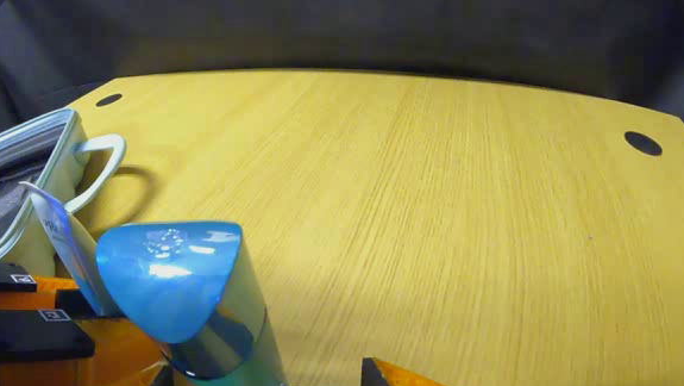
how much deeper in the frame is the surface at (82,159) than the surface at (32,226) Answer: approx. 0.15m
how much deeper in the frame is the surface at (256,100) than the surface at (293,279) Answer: approx. 0.28m
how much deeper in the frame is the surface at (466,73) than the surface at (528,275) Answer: approx. 0.30m
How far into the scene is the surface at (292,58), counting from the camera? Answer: approx. 0.62m
